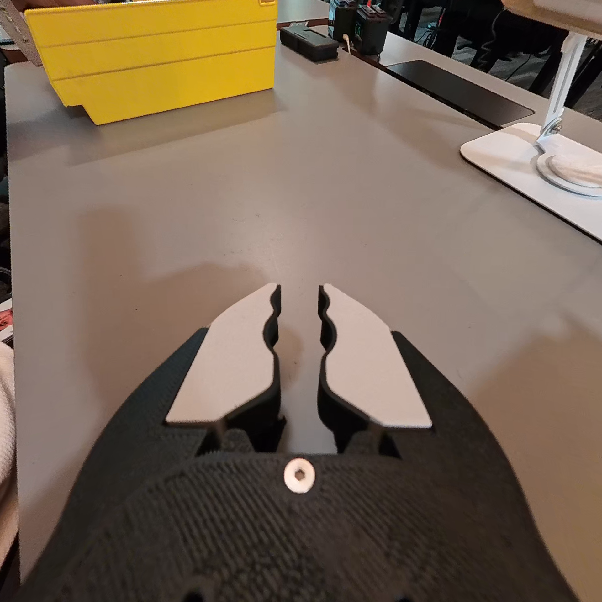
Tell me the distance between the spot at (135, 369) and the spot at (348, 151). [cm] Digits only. 33.0
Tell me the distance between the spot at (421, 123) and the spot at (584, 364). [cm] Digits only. 35.8
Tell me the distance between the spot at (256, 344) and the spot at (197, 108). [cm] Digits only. 42.9
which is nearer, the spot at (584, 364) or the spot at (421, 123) spot at (584, 364)
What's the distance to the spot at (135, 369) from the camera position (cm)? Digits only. 16.9
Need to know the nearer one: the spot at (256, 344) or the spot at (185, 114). spot at (256, 344)
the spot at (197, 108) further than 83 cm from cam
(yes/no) No.
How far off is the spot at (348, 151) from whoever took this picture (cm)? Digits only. 32.2
